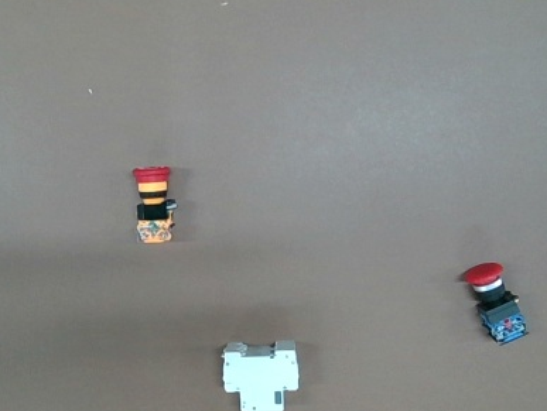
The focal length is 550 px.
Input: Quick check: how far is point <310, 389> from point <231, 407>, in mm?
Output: 90
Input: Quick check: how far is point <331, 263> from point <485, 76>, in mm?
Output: 247
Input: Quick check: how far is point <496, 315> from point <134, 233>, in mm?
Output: 384
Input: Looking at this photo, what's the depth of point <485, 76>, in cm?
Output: 56.5
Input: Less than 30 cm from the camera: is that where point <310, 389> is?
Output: no
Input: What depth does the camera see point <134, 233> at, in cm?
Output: 58.4
